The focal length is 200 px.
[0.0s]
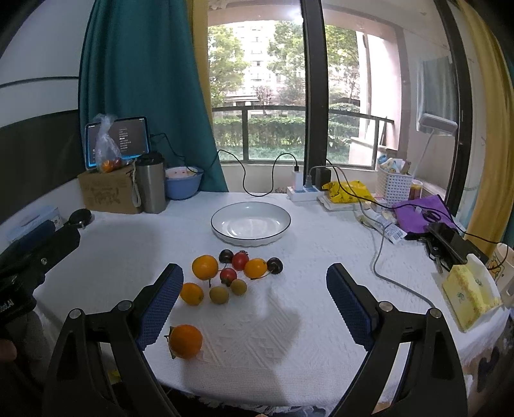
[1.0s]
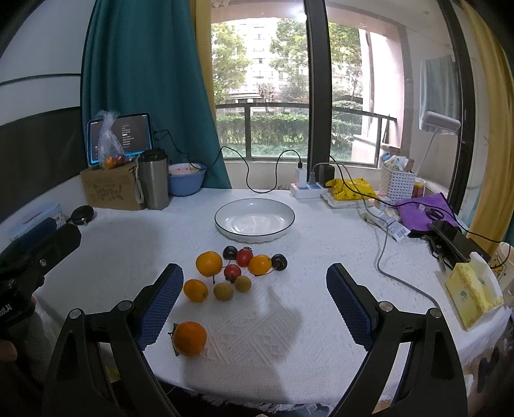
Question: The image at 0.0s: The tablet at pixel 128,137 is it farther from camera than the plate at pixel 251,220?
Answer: yes

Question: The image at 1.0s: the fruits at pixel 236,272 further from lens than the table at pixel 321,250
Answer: no

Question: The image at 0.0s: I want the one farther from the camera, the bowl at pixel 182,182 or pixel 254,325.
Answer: I think the bowl at pixel 182,182.

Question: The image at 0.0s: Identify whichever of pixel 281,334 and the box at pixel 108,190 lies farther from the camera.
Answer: My answer is the box at pixel 108,190.

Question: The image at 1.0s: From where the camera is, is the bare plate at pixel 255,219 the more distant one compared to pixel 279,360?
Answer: yes

